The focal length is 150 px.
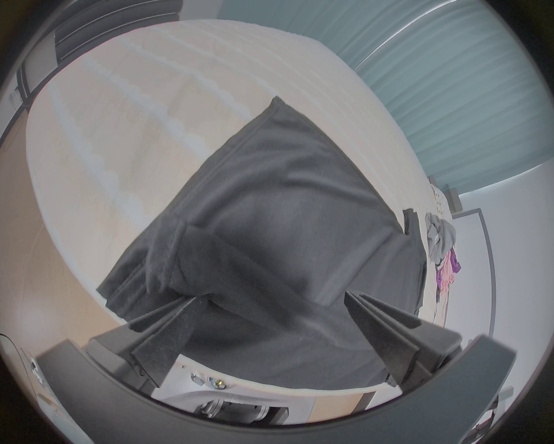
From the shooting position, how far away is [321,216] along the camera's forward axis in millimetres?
165

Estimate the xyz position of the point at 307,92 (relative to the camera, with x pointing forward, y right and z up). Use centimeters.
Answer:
(23.4, 6.1, 25.5)

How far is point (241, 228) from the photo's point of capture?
122 mm

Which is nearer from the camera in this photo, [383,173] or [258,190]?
[258,190]

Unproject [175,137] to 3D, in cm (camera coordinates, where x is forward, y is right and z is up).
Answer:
(11.1, -9.3, 7.8)

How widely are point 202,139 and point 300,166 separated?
108mm

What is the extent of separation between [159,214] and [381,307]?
0.515 ft

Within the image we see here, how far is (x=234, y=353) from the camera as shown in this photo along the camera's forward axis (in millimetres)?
96

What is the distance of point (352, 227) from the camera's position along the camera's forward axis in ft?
0.62

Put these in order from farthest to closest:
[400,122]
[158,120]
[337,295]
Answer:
[400,122] > [337,295] > [158,120]

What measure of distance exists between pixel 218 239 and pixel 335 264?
0.13 meters

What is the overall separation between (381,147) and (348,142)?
0.661ft

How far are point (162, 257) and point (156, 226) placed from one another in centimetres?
2.5

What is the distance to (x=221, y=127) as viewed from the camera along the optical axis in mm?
136

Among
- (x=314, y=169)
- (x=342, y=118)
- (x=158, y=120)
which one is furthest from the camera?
(x=342, y=118)

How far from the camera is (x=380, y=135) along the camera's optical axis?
15.42 inches

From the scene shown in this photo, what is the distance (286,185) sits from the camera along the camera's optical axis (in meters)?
0.15

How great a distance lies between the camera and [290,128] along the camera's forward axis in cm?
17.4

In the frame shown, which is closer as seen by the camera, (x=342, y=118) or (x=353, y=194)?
(x=353, y=194)

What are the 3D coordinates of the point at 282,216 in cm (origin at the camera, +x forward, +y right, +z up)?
(14.2, 0.6, 0.5)

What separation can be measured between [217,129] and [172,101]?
0.06 meters

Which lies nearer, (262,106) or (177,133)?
(177,133)

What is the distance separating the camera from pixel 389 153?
0.39 metres
